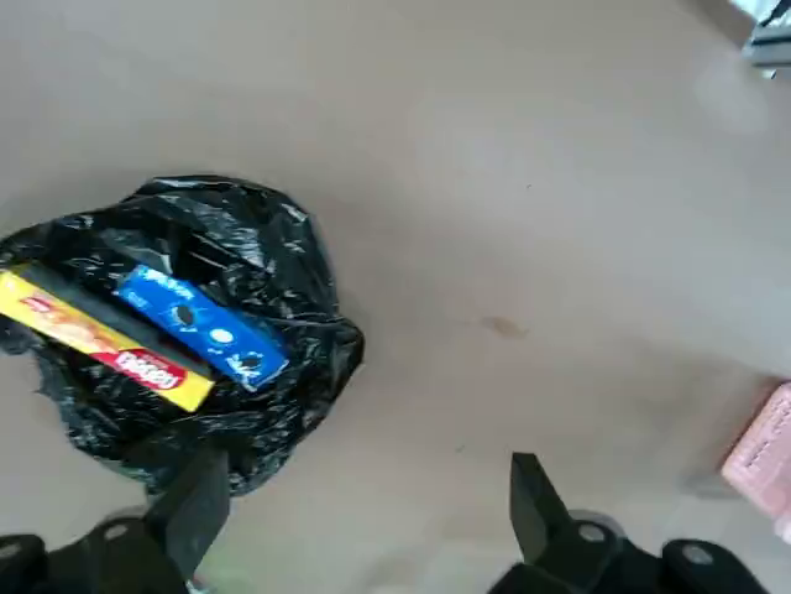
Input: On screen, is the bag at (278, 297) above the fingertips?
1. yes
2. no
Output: 1.
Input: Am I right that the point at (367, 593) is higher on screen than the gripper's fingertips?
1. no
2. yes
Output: 1.
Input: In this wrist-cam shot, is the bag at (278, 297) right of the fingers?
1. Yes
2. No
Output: 2.
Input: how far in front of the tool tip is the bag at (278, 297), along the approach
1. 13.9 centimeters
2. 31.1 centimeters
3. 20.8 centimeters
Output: 2.
